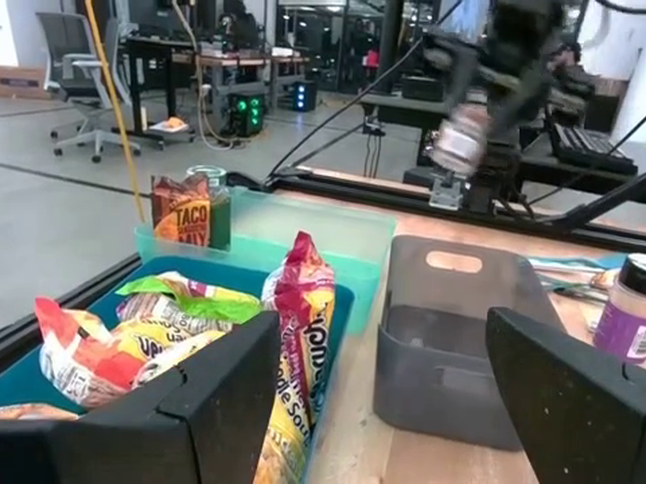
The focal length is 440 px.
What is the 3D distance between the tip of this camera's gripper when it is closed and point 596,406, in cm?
5.3

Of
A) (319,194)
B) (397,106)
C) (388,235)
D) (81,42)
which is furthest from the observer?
(81,42)

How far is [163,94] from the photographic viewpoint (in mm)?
4947

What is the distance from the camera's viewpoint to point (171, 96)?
15.067 feet

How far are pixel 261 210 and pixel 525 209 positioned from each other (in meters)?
0.484

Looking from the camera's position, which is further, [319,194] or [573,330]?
[319,194]

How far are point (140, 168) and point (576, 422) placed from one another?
3.972 metres

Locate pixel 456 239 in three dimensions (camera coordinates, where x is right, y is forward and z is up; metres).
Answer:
(0.209, 0.673, 0.003)

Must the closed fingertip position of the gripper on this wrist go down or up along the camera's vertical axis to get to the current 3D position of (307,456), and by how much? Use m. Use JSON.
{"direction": "down", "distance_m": 0.101}

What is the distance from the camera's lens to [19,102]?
17.681 ft

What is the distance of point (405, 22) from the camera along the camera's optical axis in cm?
112.2

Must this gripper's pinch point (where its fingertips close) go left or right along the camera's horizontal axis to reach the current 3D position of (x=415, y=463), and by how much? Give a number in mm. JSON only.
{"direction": "right", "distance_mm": 50}

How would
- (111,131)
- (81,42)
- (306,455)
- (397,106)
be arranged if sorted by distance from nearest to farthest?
(306,455)
(397,106)
(81,42)
(111,131)

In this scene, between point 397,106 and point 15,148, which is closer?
point 397,106

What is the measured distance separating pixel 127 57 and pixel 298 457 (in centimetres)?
452.9

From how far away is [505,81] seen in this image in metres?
0.431

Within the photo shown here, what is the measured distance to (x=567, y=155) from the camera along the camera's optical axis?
95.8cm

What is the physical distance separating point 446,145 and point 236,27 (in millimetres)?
5085

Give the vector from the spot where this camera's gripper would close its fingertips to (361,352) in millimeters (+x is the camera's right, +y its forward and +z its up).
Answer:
(22, 296, -83)

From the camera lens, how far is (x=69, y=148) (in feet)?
13.215

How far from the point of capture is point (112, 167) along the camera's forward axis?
11.994ft

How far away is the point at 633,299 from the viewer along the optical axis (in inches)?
14.56

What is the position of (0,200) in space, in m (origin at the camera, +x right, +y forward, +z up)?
(-2.070, 2.865, 0.263)

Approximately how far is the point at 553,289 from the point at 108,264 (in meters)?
2.203

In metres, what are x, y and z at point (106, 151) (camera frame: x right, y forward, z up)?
(-1.965, 4.046, 0.827)

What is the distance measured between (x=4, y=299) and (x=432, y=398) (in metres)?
2.179

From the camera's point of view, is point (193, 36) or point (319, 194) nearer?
point (319, 194)
